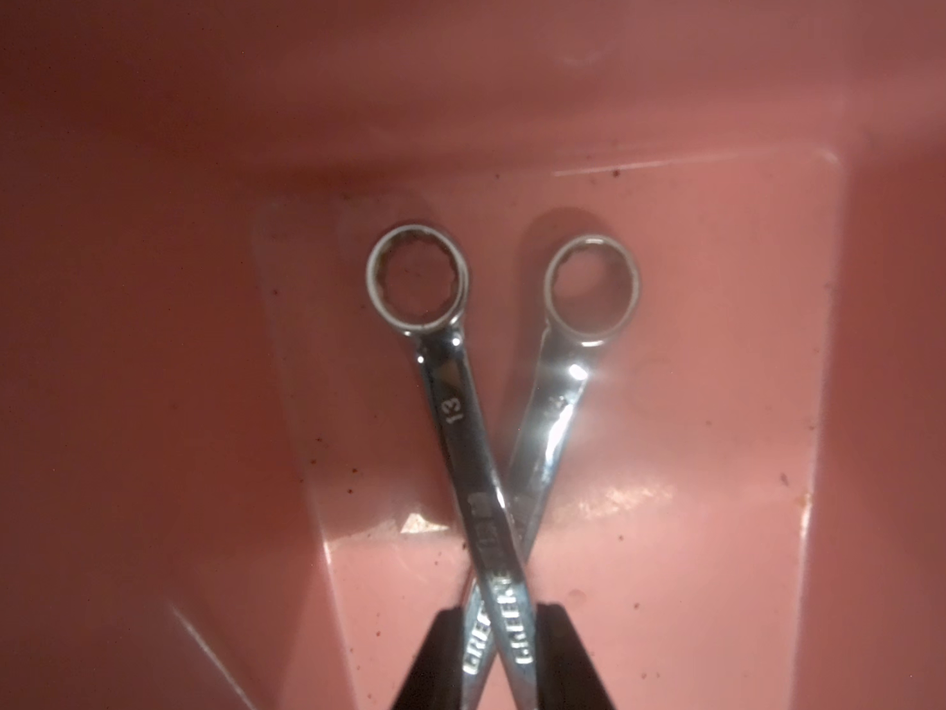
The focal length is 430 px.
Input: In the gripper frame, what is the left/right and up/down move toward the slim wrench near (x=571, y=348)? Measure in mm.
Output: right by 15 mm and up by 45 mm
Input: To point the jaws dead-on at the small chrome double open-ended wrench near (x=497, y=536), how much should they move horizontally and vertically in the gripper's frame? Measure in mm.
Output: left by 2 mm and up by 3 mm
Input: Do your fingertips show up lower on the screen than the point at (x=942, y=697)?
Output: no
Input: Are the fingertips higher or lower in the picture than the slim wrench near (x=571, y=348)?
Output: lower
